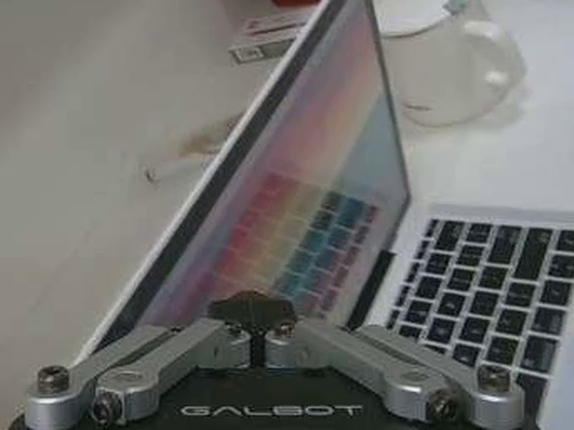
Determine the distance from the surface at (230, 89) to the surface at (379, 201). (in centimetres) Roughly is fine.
34cm
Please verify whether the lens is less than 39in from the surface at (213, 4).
yes
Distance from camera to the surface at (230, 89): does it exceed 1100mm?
no
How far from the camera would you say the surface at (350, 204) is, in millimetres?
418mm
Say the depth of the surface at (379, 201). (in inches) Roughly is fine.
18in
